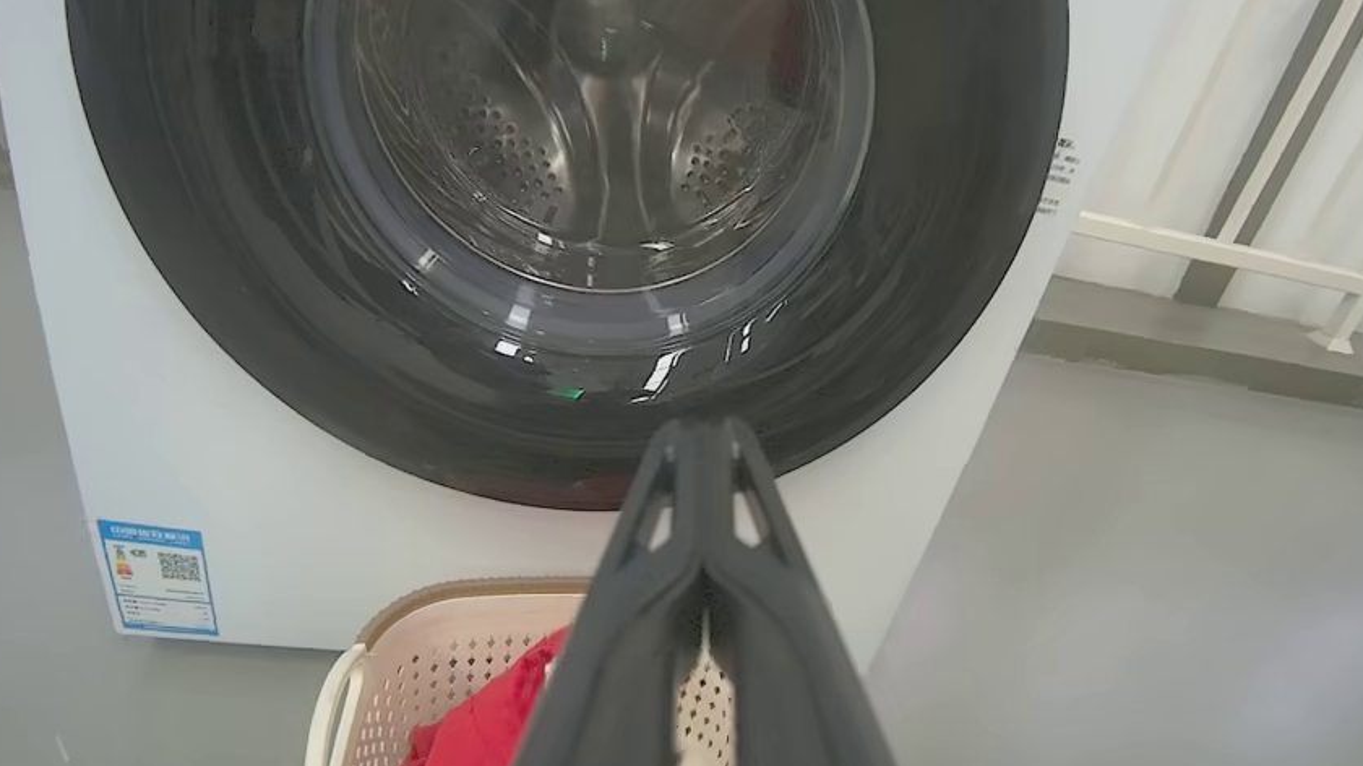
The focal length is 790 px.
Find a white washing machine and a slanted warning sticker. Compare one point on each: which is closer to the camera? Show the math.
White washing machine: at (573, 59), depth ≈ 45.6 cm
Slanted warning sticker: at (154, 559), depth ≈ 54.5 cm
Compare the depths: 45.6 < 54.5
Closer to the camera: white washing machine
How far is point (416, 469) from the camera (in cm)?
49.4
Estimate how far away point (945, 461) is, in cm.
58.0
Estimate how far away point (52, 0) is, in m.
0.37
